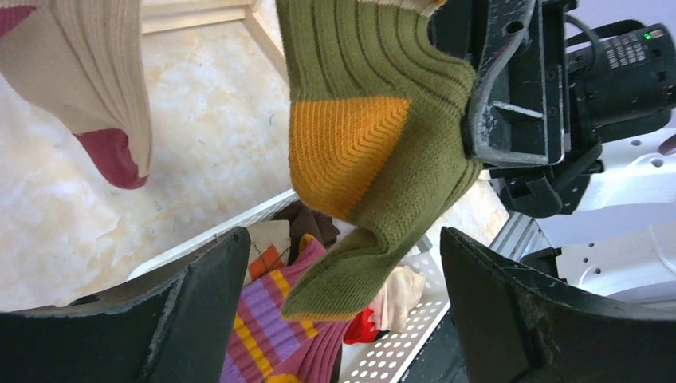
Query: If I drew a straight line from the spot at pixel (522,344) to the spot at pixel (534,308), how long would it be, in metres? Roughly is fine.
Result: 0.01 meters
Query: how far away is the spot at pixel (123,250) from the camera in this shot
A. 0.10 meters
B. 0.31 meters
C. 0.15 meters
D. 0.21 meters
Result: B
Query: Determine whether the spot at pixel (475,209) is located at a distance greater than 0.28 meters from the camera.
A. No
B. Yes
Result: B
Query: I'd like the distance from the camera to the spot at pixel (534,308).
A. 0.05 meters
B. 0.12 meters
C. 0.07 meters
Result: C
